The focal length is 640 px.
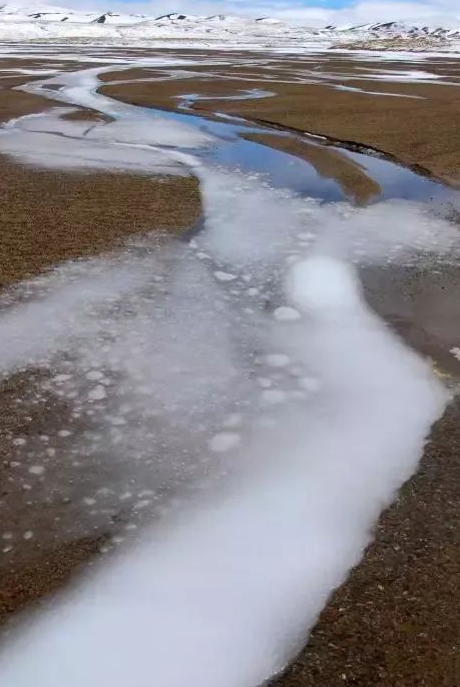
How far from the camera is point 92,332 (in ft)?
21.4

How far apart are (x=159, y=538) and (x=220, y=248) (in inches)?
215

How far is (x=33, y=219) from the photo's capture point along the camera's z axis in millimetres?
9982

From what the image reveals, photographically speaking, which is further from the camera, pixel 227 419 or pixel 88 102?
pixel 88 102

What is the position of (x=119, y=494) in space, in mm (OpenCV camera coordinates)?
(-761, 1033, 4475)

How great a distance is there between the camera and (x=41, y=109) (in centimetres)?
2242

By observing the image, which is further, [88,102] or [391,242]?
[88,102]

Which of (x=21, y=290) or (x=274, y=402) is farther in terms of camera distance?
(x=21, y=290)

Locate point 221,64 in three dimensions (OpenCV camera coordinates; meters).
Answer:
(-0.73, -22.66, 50.41)

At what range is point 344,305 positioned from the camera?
7339 mm

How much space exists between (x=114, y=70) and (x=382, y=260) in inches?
1485

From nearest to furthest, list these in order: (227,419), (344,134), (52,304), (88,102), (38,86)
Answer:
(227,419), (52,304), (344,134), (88,102), (38,86)

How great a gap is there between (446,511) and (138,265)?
521cm

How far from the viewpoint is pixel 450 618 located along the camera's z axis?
357 cm

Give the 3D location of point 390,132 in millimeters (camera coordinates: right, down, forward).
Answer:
(4637, -6092, 18013)

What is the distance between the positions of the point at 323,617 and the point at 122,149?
45.6 feet

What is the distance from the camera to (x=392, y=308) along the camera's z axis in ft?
23.9

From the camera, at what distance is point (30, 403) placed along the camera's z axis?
17.6ft

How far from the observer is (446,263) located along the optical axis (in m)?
8.55

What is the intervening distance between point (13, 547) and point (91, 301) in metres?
3.61

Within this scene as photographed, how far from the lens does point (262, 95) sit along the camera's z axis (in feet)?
89.8

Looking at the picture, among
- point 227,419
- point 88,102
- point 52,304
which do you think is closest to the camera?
point 227,419

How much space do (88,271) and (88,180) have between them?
16.6 feet
